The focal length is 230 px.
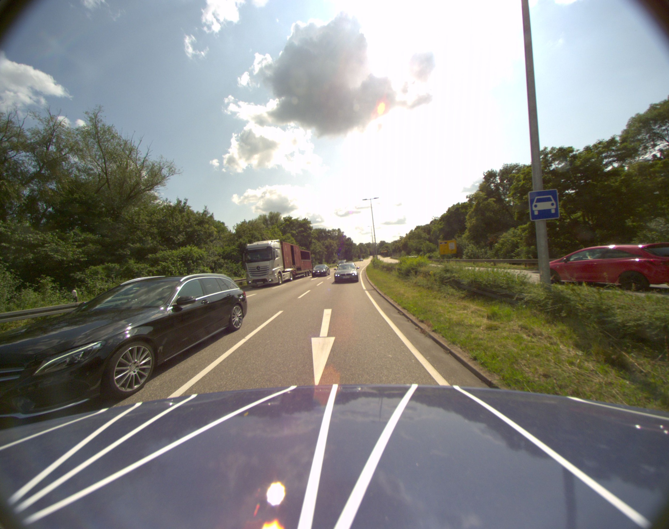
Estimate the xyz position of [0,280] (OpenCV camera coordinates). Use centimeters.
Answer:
(-1856, 74, 1301)

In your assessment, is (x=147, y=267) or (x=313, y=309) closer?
(x=313, y=309)

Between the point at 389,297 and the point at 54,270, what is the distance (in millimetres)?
27339

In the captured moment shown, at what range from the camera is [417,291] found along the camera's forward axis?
9752mm

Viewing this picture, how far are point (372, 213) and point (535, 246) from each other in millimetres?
18946

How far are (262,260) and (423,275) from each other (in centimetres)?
1274

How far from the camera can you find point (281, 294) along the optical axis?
13.6 metres

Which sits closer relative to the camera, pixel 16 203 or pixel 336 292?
pixel 336 292

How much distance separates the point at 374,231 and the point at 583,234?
21.2 metres

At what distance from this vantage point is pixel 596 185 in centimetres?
1689

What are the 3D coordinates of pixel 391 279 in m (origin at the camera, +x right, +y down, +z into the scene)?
(3.67, 0.84, 15.55)

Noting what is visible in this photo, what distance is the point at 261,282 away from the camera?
18.9 metres

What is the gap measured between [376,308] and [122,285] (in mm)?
17588

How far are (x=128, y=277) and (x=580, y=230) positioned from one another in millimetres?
33852

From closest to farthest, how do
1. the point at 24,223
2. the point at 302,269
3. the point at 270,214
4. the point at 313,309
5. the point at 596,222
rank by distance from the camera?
the point at 313,309
the point at 596,222
the point at 24,223
the point at 302,269
the point at 270,214

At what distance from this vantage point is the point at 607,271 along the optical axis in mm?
7710

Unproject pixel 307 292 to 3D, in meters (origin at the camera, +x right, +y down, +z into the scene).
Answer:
(-1.75, 1.50, 14.22)

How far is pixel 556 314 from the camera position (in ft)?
14.1

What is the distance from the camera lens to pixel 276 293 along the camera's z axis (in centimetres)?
1445

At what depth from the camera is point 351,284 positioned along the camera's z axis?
17.0 m

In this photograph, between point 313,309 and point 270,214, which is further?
point 270,214

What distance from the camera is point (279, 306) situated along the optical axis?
31.8 ft

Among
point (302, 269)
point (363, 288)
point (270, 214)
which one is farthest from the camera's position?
point (270, 214)
